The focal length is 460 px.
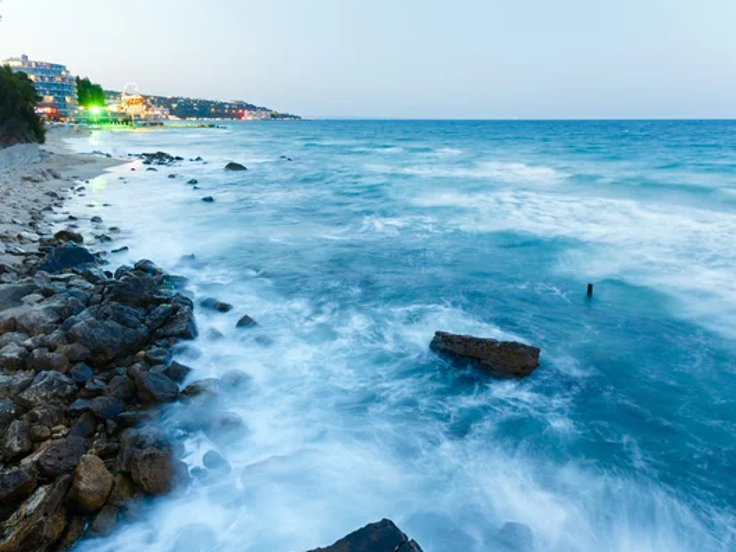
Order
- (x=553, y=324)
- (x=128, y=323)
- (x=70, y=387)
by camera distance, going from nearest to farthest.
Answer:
(x=70, y=387), (x=128, y=323), (x=553, y=324)

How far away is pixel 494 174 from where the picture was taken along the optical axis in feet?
133

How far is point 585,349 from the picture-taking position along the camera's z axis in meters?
10.4

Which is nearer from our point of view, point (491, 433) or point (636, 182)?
point (491, 433)

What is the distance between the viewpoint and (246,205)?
2606 cm

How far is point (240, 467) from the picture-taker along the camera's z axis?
6.86 metres

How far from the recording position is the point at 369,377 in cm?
947

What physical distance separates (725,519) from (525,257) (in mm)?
11285

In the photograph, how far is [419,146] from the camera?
242ft

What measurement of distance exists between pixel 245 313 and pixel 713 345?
36.3 ft

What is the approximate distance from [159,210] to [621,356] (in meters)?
21.2

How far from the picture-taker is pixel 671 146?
2590 inches

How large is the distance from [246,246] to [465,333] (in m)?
10.2

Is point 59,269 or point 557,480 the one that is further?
point 59,269

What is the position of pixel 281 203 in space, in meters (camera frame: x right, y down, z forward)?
(-5.15, -4.31, 26.92)

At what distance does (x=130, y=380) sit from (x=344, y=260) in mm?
9696

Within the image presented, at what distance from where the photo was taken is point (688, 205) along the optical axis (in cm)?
2632

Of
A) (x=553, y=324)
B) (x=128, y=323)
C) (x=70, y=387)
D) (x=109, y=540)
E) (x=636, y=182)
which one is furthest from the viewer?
(x=636, y=182)

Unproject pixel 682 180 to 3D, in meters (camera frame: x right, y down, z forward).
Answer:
(23.43, -7.19, 35.02)

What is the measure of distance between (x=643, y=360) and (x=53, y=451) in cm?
1077

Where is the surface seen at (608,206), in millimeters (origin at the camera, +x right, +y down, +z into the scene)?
(13442, -3909, 26115)

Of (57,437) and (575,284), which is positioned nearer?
(57,437)

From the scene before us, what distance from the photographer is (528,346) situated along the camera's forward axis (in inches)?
367
